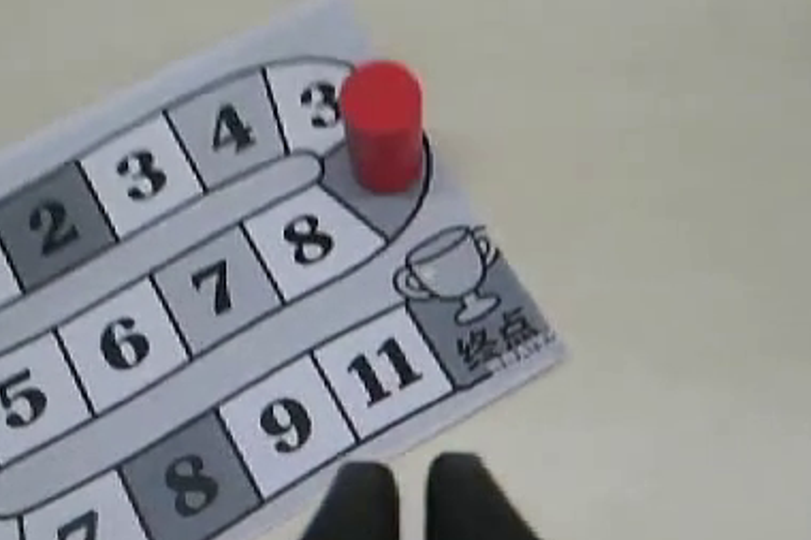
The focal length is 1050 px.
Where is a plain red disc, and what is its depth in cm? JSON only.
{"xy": [383, 97], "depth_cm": 42.7}
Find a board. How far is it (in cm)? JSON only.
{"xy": [107, 353], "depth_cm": 45.4}
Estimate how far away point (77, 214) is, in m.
0.477
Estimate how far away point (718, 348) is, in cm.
44.0
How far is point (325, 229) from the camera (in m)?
0.469
